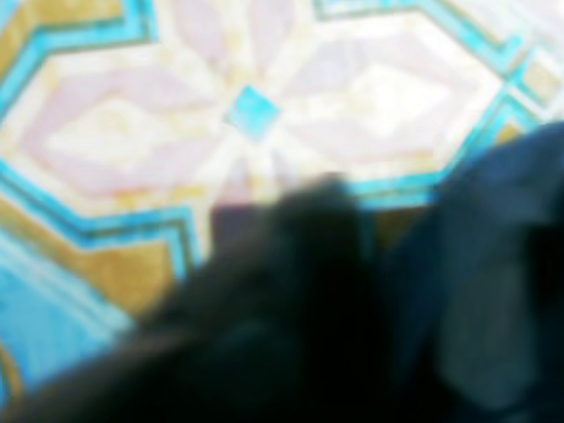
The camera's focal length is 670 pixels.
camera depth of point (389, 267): 5 inches.
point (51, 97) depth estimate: 5 inches.
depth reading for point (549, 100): 4 inches.
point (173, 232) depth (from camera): 5 inches.
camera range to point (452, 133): 5 inches.
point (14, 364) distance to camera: 5 inches.
